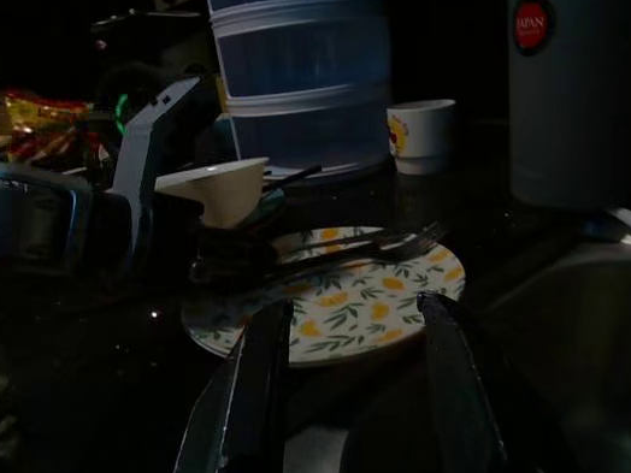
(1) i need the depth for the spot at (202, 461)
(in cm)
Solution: 6.5 centimeters
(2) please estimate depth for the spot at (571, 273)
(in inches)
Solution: 14.6 inches
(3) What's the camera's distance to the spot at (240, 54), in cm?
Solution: 61.3 centimeters
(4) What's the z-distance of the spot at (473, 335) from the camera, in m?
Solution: 0.088 meters
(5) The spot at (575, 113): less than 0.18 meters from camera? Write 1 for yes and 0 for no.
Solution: 0
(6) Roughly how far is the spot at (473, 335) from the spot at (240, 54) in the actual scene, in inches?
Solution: 23.3 inches
